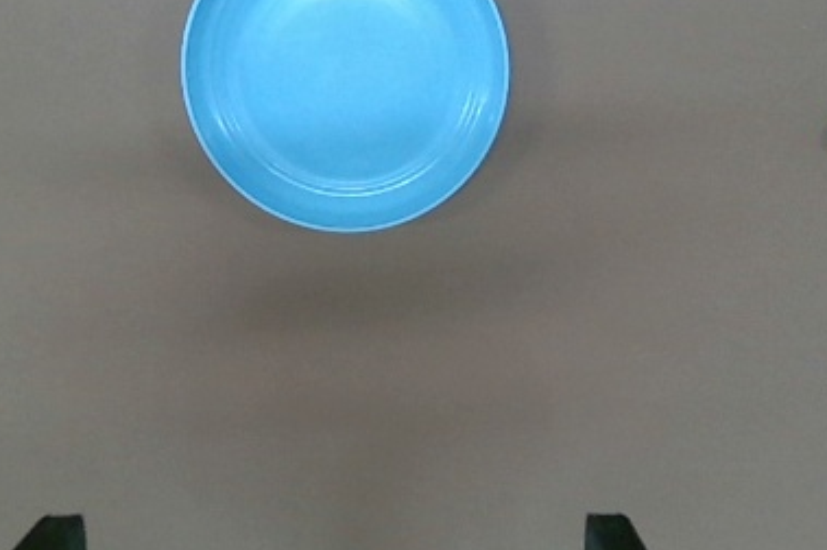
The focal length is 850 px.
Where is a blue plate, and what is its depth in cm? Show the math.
Pixel: (343, 60)
Edges: (182, 68), (507, 68)
Span in pixels = 507 − 182 = 325 px
Physical span ≈ 19.6 cm
Depth = focal length × physical span / span in pixels = 850 × 19.6 / 325 = 51.3 cm
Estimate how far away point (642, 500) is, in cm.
63.3
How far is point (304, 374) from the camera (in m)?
0.596
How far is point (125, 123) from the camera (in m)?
0.542
